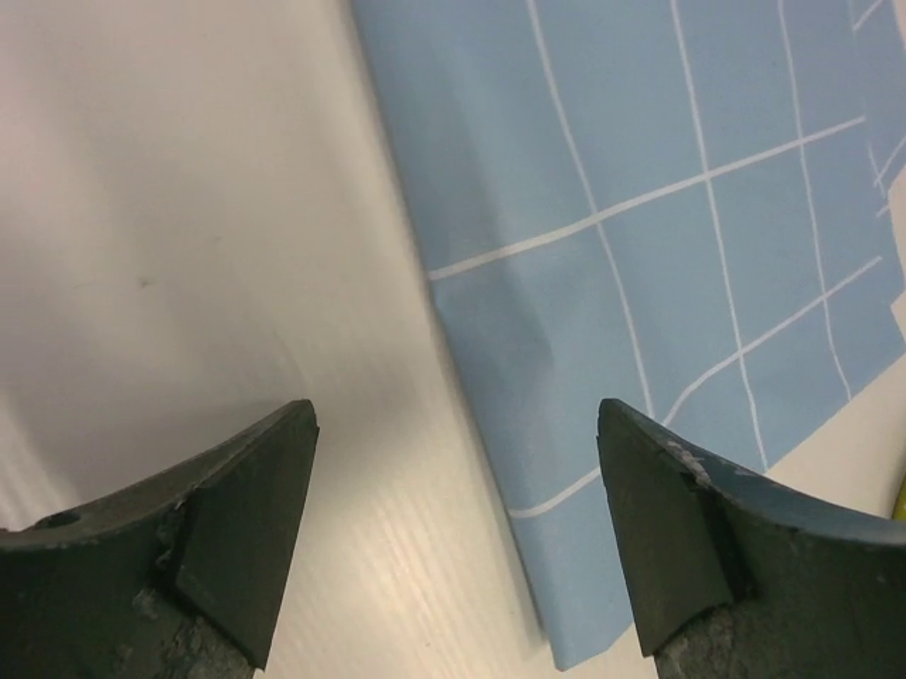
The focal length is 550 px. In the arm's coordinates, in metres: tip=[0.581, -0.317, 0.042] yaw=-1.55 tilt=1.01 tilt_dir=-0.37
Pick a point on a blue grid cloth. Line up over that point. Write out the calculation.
Blue grid cloth: pixel (646, 184)
Going straight down, the gripper lands at: (417, 403)
Error right in the picture ≈ 0.097 m
Error up in the picture ≈ 0.079 m
Picture right, in the arm's axes = (cos(yaw), sin(yaw)) = (cos(-1.55), sin(-1.55)) = (0.021, -1.000)
Picture up, in the arm's axes = (-sin(yaw), cos(yaw)) = (1.000, 0.021)
Move = error right · picture right + error up · picture up = 0.097 · (0.021, -1.000) + 0.079 · (1.000, 0.021) = (0.081, -0.095) m
New position = tip + move = (0.581, -0.317) + (0.081, -0.095) = (0.662, -0.412) m
Distance to move = √(0.081² + (-0.095)²) = 0.125 m
Lined up to begin with (within 0.02 m)? 0.125 ≥ 0.02, so no
